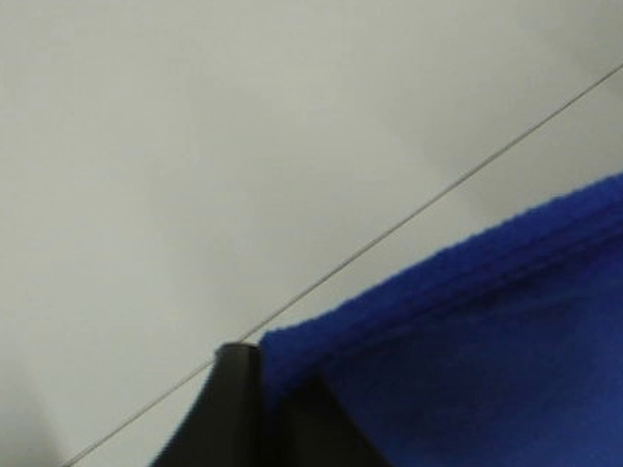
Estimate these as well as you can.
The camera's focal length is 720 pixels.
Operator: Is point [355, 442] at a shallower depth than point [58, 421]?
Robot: yes
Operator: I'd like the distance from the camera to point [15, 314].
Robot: Depth: 62.4 centimetres.
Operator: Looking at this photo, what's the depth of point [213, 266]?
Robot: About 61.2 centimetres from the camera.
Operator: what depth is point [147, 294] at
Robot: 61.0 centimetres or so.
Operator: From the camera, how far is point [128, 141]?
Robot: Somewhere near 69.6 centimetres.
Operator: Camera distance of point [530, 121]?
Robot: Roughly 63.7 centimetres from the viewpoint.
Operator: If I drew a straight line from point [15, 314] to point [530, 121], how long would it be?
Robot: It comes to 48.2 centimetres.
